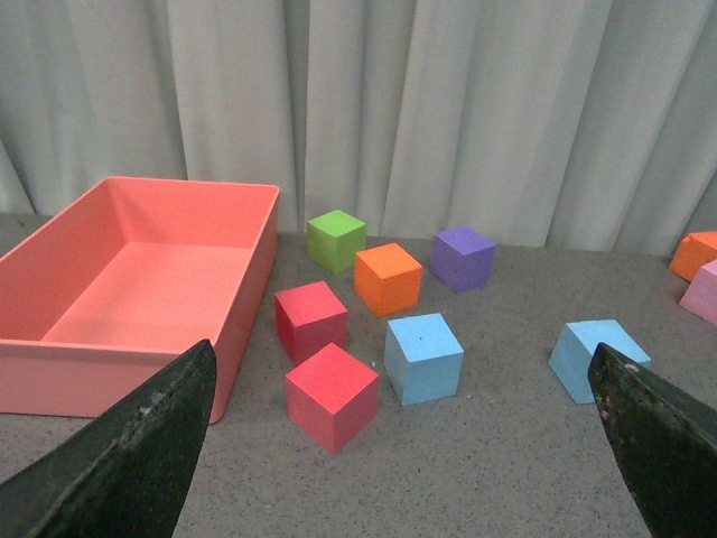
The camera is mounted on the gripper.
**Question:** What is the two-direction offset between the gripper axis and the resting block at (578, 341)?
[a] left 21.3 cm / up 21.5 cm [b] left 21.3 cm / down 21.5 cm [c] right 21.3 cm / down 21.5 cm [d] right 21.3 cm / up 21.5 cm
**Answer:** c

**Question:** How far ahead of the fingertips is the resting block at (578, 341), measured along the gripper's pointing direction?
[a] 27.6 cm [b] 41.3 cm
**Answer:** a

